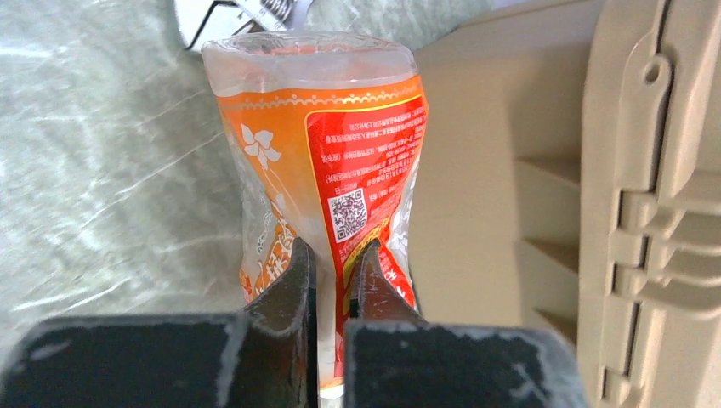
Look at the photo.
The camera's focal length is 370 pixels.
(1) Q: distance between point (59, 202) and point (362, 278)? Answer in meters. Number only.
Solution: 0.137
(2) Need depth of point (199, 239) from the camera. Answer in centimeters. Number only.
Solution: 19.7
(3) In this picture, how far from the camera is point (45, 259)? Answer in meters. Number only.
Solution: 0.151
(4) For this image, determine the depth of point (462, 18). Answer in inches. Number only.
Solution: 13.7
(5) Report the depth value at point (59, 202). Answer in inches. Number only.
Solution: 6.0
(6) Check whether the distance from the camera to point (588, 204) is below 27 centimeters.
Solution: yep
